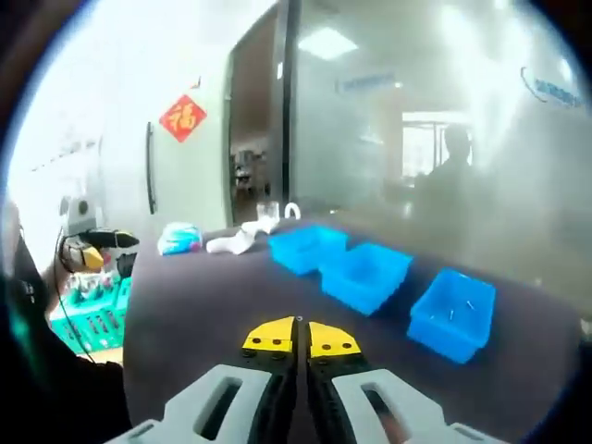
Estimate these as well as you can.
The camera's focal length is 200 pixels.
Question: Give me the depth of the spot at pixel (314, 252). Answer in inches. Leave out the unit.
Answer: 16.0

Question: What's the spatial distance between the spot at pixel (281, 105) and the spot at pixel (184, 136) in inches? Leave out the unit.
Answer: 41.7

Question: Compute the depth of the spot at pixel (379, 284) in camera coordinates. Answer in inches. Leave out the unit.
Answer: 14.1

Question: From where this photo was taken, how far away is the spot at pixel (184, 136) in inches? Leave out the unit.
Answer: 50.1

